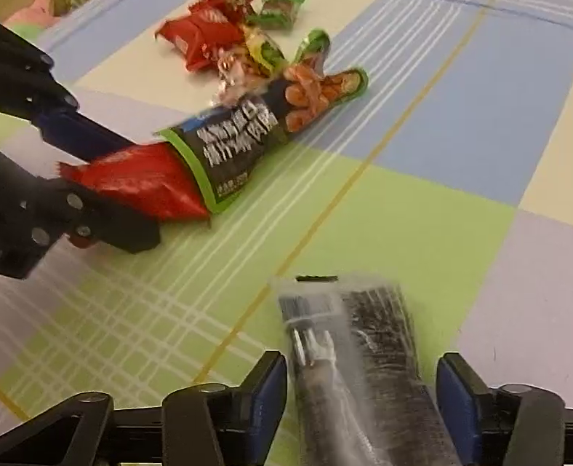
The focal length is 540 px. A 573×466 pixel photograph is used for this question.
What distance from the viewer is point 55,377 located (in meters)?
0.197

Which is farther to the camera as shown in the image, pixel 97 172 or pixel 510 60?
pixel 510 60

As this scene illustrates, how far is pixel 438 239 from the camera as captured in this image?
0.685 ft

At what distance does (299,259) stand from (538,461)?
15.2 cm

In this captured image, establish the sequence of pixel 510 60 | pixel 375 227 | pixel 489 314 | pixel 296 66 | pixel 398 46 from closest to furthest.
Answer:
pixel 489 314 → pixel 375 227 → pixel 296 66 → pixel 510 60 → pixel 398 46

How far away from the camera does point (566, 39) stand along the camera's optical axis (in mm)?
294

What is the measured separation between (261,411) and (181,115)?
0.225m

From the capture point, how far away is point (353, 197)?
9.13 inches

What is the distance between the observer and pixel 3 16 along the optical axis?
3.657 feet

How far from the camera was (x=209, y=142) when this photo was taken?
23.5 cm

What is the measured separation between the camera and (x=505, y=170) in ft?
0.749

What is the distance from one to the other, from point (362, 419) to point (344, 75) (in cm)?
19.1

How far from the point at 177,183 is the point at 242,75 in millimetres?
90

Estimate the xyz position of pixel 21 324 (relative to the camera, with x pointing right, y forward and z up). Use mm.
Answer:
(-117, 217, -39)

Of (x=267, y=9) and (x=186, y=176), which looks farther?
(x=267, y=9)

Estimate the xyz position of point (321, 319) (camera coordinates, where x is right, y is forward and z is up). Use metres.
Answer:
(0.010, 0.151, -0.024)

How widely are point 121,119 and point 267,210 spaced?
126 mm

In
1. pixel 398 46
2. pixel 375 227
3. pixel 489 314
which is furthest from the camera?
pixel 398 46

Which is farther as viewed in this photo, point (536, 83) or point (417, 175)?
point (536, 83)

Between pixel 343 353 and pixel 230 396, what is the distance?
4.9cm

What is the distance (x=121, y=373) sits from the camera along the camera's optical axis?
193 mm

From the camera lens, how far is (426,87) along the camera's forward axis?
10.92 inches

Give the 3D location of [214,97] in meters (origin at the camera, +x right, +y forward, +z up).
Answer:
(-0.041, 0.300, 0.075)
